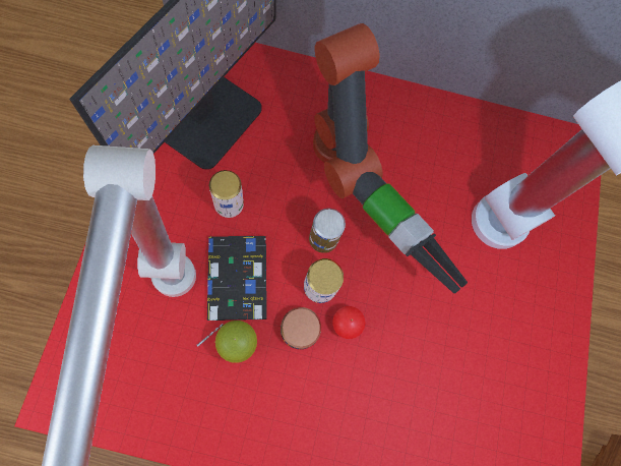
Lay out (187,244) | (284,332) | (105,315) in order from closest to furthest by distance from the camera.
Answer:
(105,315) < (284,332) < (187,244)

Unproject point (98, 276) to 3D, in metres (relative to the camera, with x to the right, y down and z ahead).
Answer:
(-0.266, 0.054, 0.659)

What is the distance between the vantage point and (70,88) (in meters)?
2.129

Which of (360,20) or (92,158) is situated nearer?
(92,158)

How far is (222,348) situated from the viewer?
3.394 ft

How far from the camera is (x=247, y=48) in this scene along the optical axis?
1.180 m

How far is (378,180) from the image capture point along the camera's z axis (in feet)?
3.394

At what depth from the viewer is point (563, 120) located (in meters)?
1.329

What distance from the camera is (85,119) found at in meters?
0.827

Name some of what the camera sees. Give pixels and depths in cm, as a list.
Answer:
- book [237,278]: 113.4 cm
- can [323,280]: 104.7 cm

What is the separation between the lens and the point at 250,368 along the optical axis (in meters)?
1.093

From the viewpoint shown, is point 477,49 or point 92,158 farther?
point 477,49

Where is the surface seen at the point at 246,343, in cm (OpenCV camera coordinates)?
(-12.6, 21.7, 103.6)

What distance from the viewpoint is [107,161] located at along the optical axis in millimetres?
672

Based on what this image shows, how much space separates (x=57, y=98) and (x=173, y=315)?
1430 mm

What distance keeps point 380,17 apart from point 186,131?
50.6cm

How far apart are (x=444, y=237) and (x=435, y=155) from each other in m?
0.208

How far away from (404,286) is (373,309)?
0.088 metres
